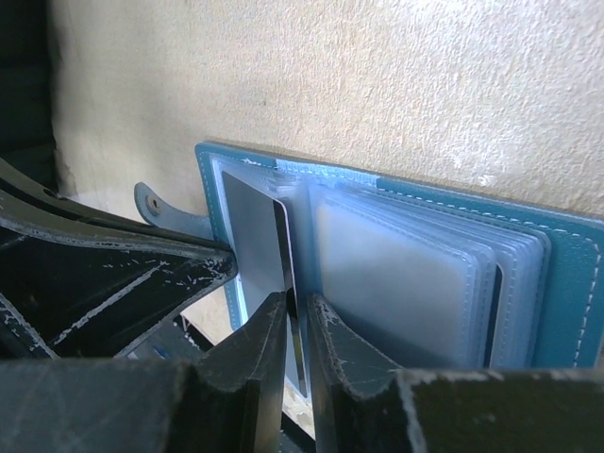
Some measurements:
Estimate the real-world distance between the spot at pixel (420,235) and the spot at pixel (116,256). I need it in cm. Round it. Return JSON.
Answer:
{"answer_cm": 12}
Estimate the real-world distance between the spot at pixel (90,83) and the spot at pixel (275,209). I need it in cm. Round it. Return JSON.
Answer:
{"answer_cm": 22}
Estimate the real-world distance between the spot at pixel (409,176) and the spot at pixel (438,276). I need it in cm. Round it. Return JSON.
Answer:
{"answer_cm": 3}
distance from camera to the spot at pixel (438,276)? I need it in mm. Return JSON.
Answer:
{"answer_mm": 94}
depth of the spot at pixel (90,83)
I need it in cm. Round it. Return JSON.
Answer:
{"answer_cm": 28}
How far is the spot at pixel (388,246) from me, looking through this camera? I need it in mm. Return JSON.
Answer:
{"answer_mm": 106}
